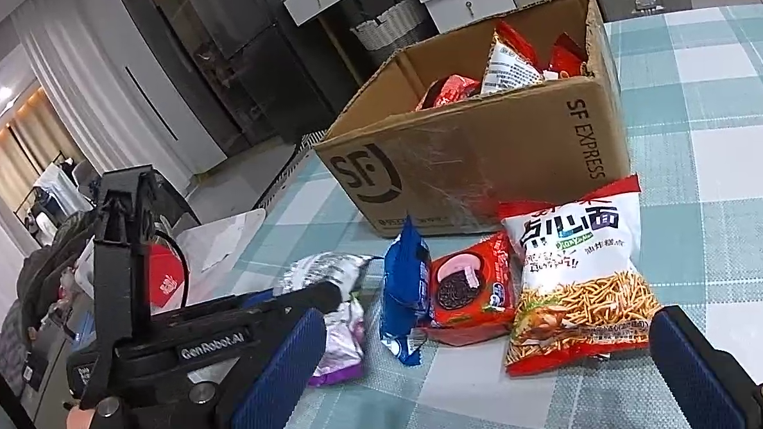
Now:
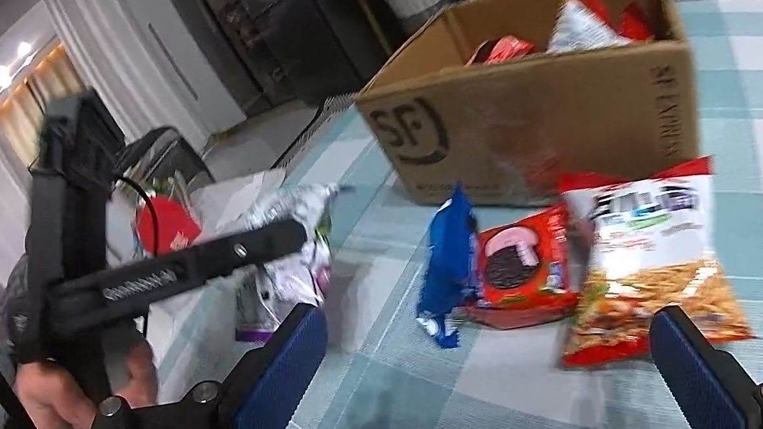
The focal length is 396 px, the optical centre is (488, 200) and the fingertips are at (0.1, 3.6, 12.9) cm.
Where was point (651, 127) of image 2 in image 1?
[576, 154]
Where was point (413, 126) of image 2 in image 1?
[368, 168]
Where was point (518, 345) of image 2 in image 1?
[471, 359]
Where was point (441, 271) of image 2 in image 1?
[394, 297]
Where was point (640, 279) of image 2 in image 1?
[565, 293]
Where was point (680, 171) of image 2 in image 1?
[605, 192]
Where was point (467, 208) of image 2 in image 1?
[418, 239]
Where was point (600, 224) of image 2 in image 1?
[530, 247]
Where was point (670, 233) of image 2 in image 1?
[593, 250]
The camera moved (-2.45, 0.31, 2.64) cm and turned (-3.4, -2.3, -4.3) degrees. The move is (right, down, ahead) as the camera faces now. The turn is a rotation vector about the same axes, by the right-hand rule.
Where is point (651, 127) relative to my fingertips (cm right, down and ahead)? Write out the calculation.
In image 1: (576, 154)
Lens distortion: too large to triangulate
Estimated depth ≈ 19.4 cm
Right of the camera ≈ 8.6 cm
Down from the camera ≈ -3.8 cm
Offset = (right, down, depth) - fingertips = (8.6, -3.8, 19.4) - (0.1, 3.6, 12.9) = (8.5, -7.4, 6.5) cm
Would the fingertips close on that exact spot? no
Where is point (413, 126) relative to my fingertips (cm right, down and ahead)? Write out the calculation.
In image 1: (368, 168)
Lens distortion: too large to triangulate
Estimated depth ≈ 25.6 cm
Right of the camera ≈ -4.9 cm
Down from the camera ≈ -5.0 cm
Offset = (right, down, depth) - fingertips = (-4.9, -5.0, 25.6) - (0.1, 3.6, 12.9) = (-5.0, -8.6, 12.7) cm
Would the fingertips close on that exact spot? no
